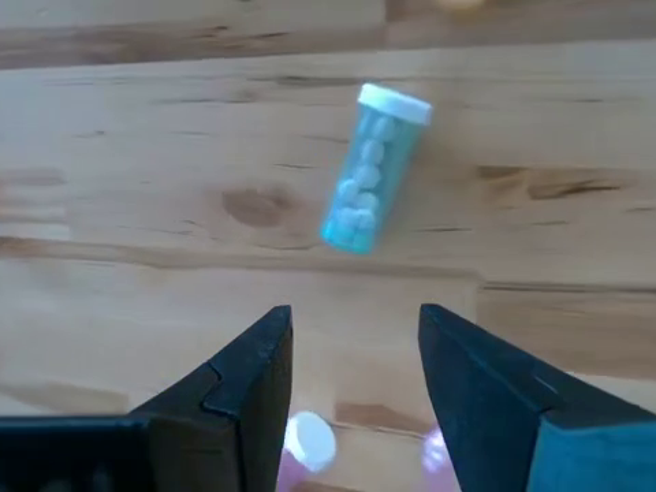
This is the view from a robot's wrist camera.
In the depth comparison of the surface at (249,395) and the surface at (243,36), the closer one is the surface at (249,395).
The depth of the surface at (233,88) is 0.192 m.
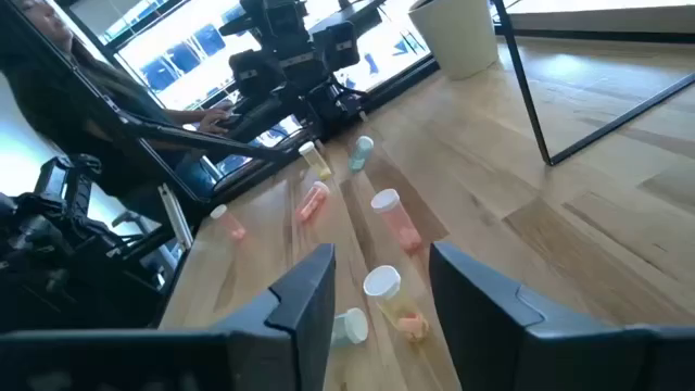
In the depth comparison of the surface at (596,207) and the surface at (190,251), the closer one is the surface at (596,207).
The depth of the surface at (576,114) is 0.384 m.
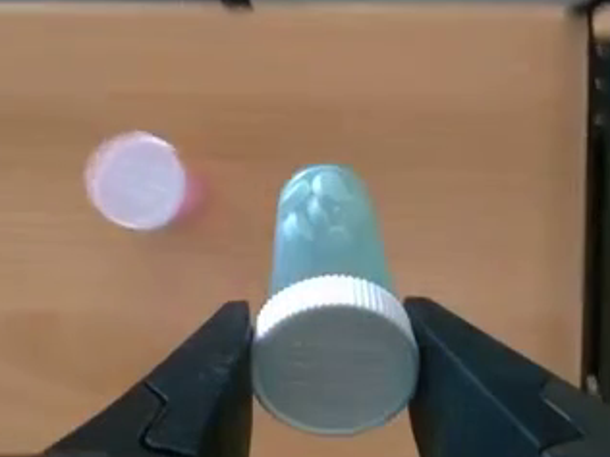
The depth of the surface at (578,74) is 0.241 m.
